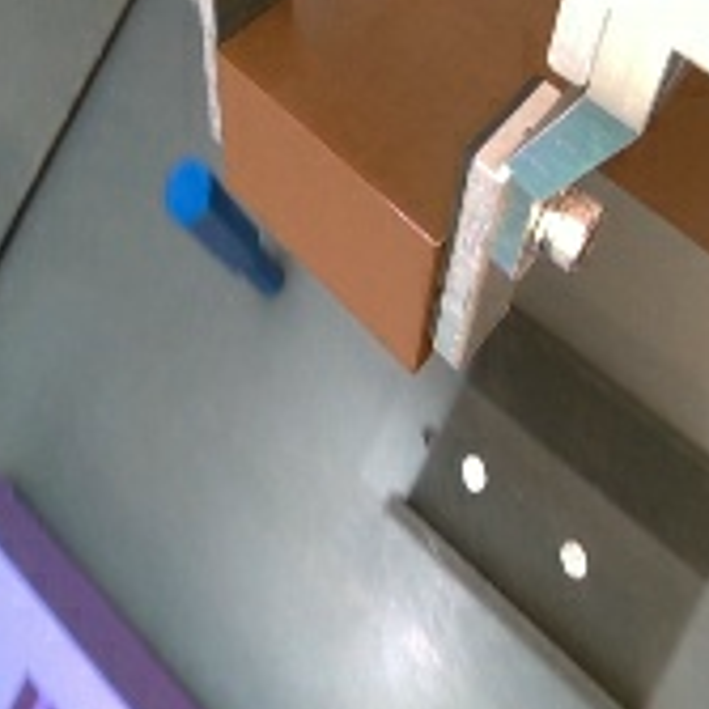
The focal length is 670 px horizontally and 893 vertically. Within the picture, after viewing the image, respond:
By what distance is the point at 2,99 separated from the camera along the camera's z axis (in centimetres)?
37.9

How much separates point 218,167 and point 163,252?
0.049m

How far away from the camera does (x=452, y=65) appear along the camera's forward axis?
0.489ft

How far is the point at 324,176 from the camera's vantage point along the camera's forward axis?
13.7 cm

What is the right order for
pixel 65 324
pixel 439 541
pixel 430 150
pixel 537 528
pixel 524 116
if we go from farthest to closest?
pixel 65 324 → pixel 537 528 → pixel 439 541 → pixel 430 150 → pixel 524 116

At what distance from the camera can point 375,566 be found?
325 millimetres

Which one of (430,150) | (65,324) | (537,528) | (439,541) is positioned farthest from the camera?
(65,324)

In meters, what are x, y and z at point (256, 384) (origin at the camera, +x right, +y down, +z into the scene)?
(-0.052, 0.012, 0.353)

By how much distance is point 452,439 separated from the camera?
0.320 meters

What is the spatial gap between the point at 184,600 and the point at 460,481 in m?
0.151

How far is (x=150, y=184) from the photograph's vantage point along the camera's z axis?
38.6 cm

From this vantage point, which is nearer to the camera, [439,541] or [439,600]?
[439,541]

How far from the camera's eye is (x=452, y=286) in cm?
12.7

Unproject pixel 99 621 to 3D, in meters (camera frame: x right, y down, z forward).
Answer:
(-0.128, 0.101, 0.326)

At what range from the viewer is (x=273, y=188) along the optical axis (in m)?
0.152

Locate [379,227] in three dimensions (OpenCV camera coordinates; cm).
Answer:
(0.5, -1.9, 13.1)

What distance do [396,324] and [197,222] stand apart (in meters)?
0.148

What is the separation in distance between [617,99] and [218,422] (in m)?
0.284

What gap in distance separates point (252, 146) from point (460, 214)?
5.6cm

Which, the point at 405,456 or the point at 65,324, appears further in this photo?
the point at 65,324

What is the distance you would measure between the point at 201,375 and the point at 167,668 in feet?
0.382

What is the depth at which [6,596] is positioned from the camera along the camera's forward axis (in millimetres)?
307

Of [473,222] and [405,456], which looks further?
[405,456]
